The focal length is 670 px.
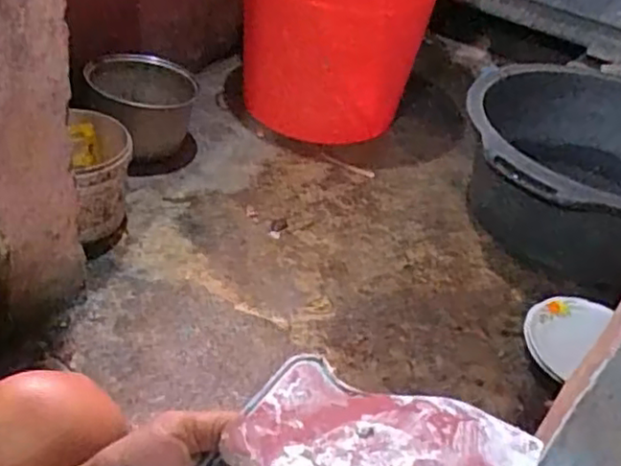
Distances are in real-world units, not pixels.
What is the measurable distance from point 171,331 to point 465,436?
707mm

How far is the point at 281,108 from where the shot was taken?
5.360ft

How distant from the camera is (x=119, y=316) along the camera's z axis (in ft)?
3.29

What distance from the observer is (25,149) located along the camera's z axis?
784 millimetres

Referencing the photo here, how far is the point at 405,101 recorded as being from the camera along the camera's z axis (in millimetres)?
1776

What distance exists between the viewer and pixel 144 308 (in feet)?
3.38

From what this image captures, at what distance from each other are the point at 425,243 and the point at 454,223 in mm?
99

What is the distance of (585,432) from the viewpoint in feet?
1.39

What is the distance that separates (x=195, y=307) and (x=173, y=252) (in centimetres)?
13.2

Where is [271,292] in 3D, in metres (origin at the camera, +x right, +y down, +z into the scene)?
(-0.065, 0.100, 1.122)

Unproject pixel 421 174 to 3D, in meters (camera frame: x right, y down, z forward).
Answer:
(0.243, -0.130, 1.503)

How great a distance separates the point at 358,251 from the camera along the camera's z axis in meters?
1.25

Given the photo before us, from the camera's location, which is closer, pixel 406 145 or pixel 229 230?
pixel 229 230

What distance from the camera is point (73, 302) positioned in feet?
3.22

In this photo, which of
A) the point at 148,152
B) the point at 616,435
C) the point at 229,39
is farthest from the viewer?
the point at 229,39

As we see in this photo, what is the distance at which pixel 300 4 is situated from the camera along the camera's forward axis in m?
1.34

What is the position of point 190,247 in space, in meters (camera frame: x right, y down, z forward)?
(-0.211, 0.026, 1.166)

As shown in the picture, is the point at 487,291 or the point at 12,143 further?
the point at 487,291

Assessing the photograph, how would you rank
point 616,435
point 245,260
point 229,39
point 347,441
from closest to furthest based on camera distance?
point 347,441, point 616,435, point 245,260, point 229,39

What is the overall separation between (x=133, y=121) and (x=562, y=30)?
1296mm

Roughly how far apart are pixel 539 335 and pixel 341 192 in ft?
1.51

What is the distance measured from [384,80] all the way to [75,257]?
93.1cm

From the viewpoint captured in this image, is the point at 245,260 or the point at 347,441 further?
the point at 245,260
